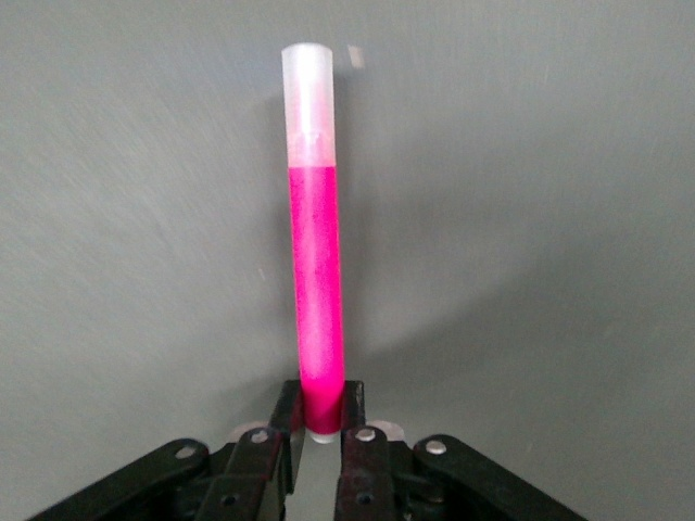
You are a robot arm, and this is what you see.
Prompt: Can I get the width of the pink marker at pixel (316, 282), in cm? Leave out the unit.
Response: 1.5

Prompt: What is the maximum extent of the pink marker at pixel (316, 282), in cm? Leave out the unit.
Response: 13.0

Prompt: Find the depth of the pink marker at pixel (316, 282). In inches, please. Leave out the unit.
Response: 5.4

